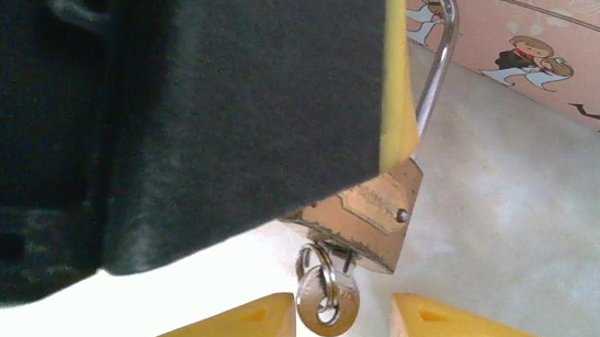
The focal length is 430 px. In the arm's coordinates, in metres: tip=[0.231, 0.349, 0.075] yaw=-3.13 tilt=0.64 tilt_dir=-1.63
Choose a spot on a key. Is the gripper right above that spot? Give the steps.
Key: at (325, 304)
Where the gripper would land: (344, 314)
Gap right in the picture ≈ -0.005 m
Gap up in the picture ≈ 0.003 m
Picture right, in the arm's axes = (cos(yaw), sin(yaw)) = (cos(-3.13), sin(-3.13)) = (-1.000, -0.012)
Picture up, in the arm's axes = (-sin(yaw), cos(yaw)) = (0.012, -1.000)
Move = gap right × picture right + gap up × picture up = -0.005 × (-1.000, -0.012) + 0.003 × (0.012, -1.000) = (0.005, -0.003) m
Goal = tip + move = (0.231, 0.349) + (0.005, -0.003) = (0.236, 0.346) m
Distance to move = √(0.005² + (-0.003)²) = 0.006 m
Lined up (within 0.02 m)? 0.006 < 0.02, so yes
